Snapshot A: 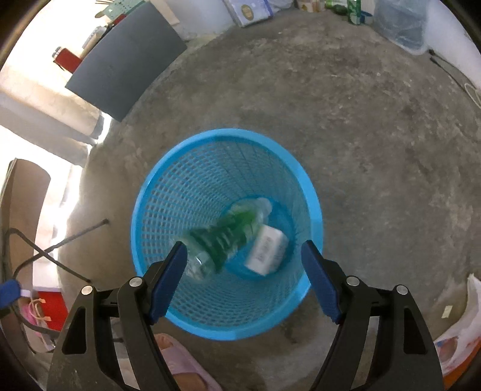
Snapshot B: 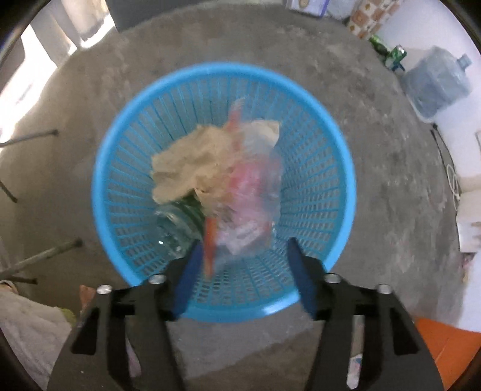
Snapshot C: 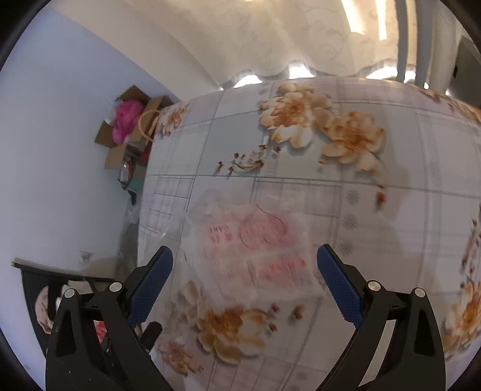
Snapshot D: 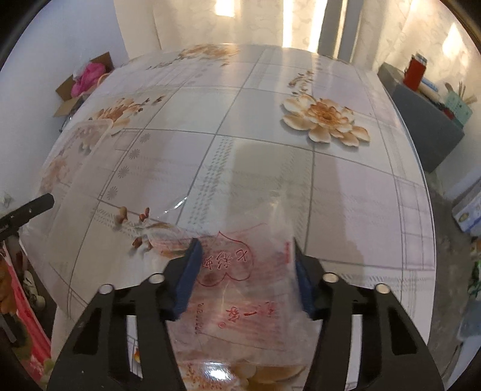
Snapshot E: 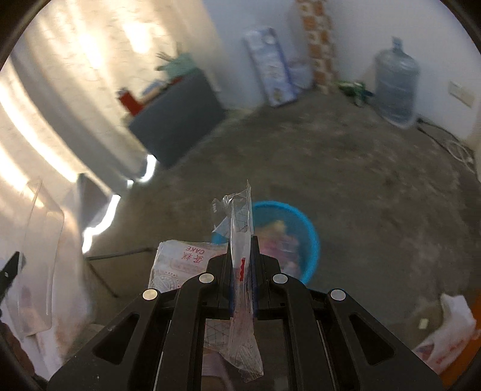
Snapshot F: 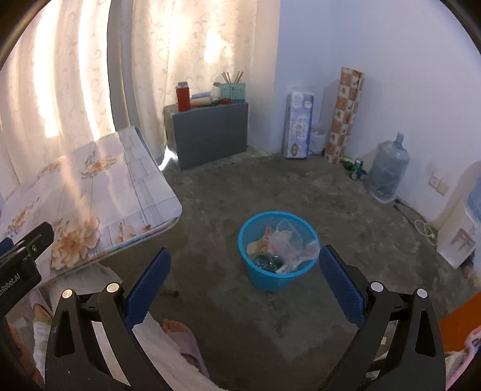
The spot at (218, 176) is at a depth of 115.9 cm.
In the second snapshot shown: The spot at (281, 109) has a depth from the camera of 21.1 cm.
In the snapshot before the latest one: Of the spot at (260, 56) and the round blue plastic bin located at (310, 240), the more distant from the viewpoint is the spot at (260, 56).
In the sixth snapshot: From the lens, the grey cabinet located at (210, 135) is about 115.5 cm away.
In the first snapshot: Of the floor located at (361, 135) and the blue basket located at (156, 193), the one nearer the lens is the blue basket.
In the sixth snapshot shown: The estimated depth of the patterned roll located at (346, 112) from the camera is 108.1 cm.
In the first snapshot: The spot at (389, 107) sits 35.5 cm from the camera.
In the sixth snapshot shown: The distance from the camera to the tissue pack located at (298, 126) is 122.4 cm.
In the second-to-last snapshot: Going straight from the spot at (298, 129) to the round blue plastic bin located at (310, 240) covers 67.6 cm.
